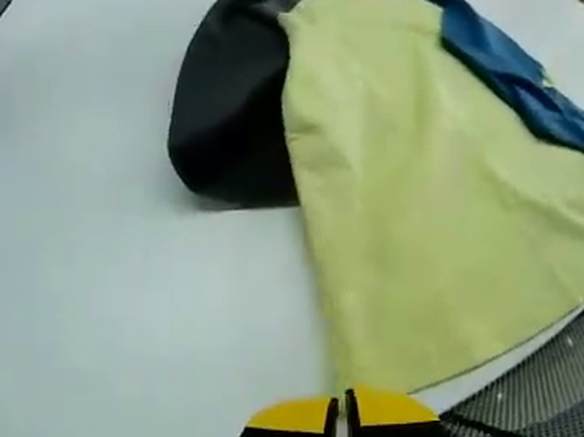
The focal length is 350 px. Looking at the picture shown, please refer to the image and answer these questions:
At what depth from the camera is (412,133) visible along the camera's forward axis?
8.75 inches

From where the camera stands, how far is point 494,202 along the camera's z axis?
0.20 meters

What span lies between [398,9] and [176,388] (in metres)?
0.40

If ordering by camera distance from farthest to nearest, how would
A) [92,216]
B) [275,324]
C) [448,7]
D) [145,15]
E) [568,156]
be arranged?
[448,7]
[145,15]
[568,156]
[92,216]
[275,324]

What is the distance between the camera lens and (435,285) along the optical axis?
17.2 centimetres

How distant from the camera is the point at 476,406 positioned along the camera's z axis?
5.70 inches

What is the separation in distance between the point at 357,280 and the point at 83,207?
0.16 metres

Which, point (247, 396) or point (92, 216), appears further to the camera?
point (92, 216)

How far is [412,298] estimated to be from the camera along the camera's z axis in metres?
0.17

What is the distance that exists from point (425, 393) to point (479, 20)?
1.290 ft

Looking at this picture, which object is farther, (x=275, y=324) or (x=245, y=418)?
(x=275, y=324)

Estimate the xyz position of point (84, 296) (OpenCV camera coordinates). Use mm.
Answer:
(-111, 39, 158)

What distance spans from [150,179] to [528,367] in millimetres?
249

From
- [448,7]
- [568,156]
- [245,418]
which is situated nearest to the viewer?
[245,418]

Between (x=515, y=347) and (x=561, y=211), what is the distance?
0.406 feet

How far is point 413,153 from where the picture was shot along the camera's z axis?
0.21m

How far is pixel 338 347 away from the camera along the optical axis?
155 millimetres

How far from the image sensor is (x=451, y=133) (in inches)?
8.94

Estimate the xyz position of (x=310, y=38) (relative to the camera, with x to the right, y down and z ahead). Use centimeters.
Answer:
(1.0, -13.3, 23.4)

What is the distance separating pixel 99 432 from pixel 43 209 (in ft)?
0.45

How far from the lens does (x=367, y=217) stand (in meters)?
0.19

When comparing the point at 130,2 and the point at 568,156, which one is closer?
the point at 568,156

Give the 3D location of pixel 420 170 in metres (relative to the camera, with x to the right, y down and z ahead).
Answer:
(0.080, -0.031, 0.208)
